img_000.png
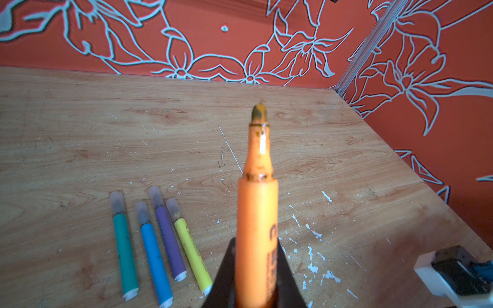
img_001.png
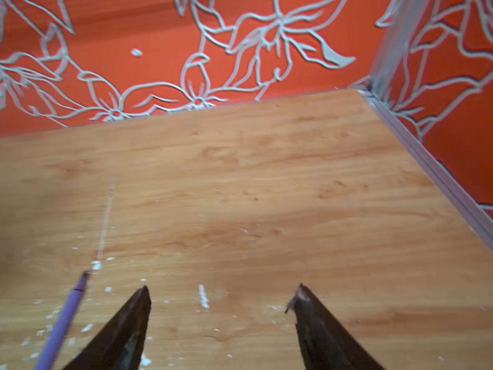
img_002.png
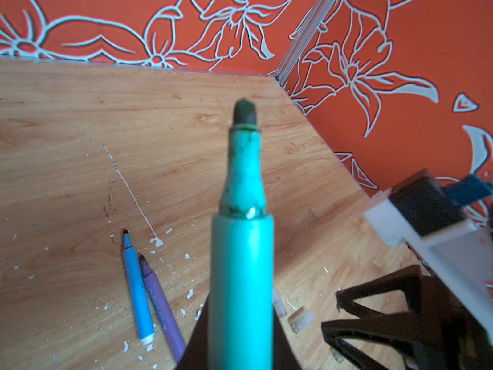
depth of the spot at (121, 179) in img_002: 0.299 metres.
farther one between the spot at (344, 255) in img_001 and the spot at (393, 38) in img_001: The spot at (393, 38) in img_001.
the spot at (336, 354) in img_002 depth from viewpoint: 0.318 metres.
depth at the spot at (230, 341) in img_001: 0.244 metres.
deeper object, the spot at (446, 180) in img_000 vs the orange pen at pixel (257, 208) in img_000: The spot at (446, 180) in img_000.
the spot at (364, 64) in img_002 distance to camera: 0.595 metres.
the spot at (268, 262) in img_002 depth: 0.048 metres.
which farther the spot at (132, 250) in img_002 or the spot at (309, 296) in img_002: The spot at (309, 296) in img_002.
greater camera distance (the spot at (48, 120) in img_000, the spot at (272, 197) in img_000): The spot at (48, 120) in img_000.
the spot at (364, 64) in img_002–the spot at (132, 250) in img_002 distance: 0.704 metres.
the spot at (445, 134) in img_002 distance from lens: 0.520 metres.
